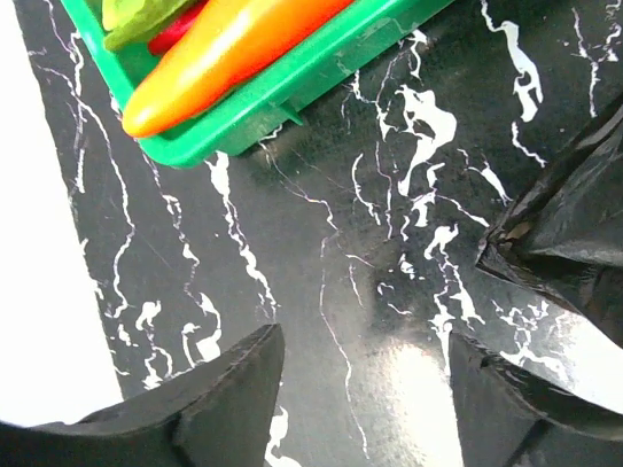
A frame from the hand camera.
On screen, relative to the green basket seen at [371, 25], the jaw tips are lower.
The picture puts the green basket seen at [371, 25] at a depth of 18.4 centimetres.
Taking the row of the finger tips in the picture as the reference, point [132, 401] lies below it.
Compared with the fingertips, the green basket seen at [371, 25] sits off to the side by 0.2 centimetres right.
